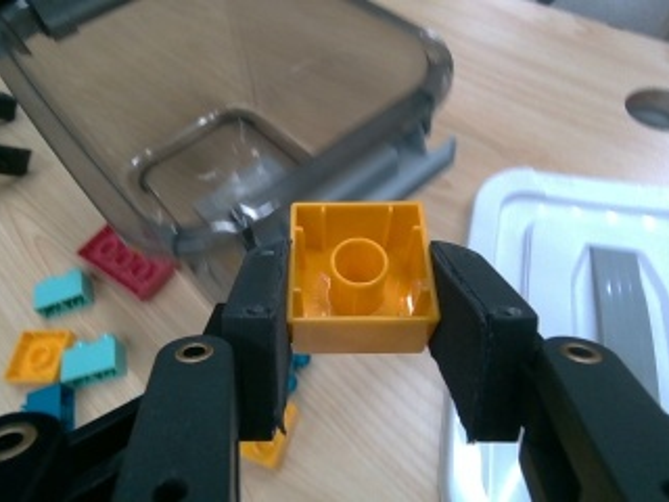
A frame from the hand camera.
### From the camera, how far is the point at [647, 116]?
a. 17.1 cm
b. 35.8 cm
b. 35.8 cm

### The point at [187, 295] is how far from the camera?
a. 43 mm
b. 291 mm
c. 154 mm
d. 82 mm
b. 291 mm

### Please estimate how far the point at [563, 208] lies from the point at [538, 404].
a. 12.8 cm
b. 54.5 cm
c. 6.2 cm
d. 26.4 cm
d. 26.4 cm

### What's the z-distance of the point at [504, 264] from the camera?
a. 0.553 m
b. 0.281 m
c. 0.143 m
b. 0.281 m

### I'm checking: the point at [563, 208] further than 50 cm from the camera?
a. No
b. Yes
a. No

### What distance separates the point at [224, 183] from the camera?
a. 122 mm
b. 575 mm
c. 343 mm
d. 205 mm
c. 343 mm

